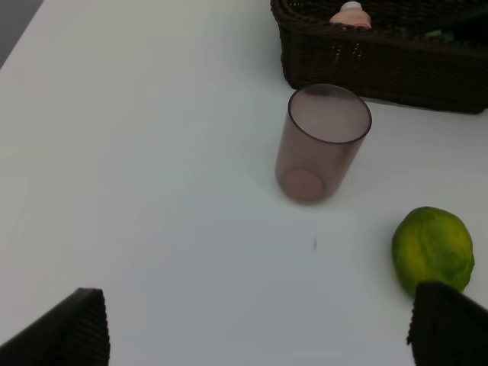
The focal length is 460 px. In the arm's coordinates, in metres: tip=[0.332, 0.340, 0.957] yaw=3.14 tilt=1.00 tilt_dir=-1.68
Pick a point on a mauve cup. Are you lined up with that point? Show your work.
Mauve cup: pixel (328, 123)
Going straight down, the gripper lands: below the image
Error right in the image ~ 0.098 m
Error up in the image ~ 0.227 m
Image right, in the arm's axes = (cos(yaw), sin(yaw)) = (cos(3.14), sin(3.14)) = (-1.000, 0.002)
Image up, in the arm's axes = (-sin(yaw), cos(yaw)) = (-0.002, -1.000)
Move = error right * image right + error up * image up = 0.098 * (-1.000, 0.002) + 0.227 * (-0.002, -1.000) = (-0.098, -0.227) m
Target = tip + move = (0.332, 0.340) + (-0.098, -0.227) = (0.234, 0.113) m
Length of the move = sqrt((-0.098)**2 + (-0.227)**2) = 0.247 m
Lined up (within 0.02 m)? 0.247 >= 0.02, so no
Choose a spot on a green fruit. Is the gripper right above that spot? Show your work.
Green fruit: pixel (431, 243)
Going straight down, the gripper lands: below the image
Error right in the image ~ 0.170 m
Error up in the image ~ 0.119 m
Image right, in the arm's axes = (cos(yaw), sin(yaw)) = (cos(3.14), sin(3.14)) = (-1.000, 0.002)
Image up, in the arm's axes = (-sin(yaw), cos(yaw)) = (-0.002, -1.000)
Move = error right * image right + error up * image up = 0.170 * (-1.000, 0.002) + 0.119 * (-0.002, -1.000) = (-0.170, -0.119) m
Target = tip + move = (0.332, 0.340) + (-0.170, -0.119) = (0.162, 0.221) m
Length of the move = sqrt((-0.170)**2 + (-0.119)**2) = 0.208 m
Lined up (within 0.02 m)? 0.208 >= 0.02, so no
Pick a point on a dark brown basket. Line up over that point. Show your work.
Dark brown basket: pixel (382, 62)
Going straight down, the gripper lands: below the image
Error right in the image ~ 0.166 m
Error up in the image ~ 0.323 m
Image right, in the arm's axes = (cos(yaw), sin(yaw)) = (cos(3.14), sin(3.14)) = (-1.000, 0.002)
Image up, in the arm's axes = (-sin(yaw), cos(yaw)) = (-0.002, -1.000)
Move = error right * image right + error up * image up = 0.166 * (-1.000, 0.002) + 0.323 * (-0.002, -1.000) = (-0.167, -0.323) m
Target = tip + move = (0.332, 0.340) + (-0.167, -0.323) = (0.165, 0.017) m
Length of the move = sqrt((-0.167)**2 + (-0.323)**2) = 0.364 m
Already lined up (within 0.02 m)? 0.364 >= 0.02, so no
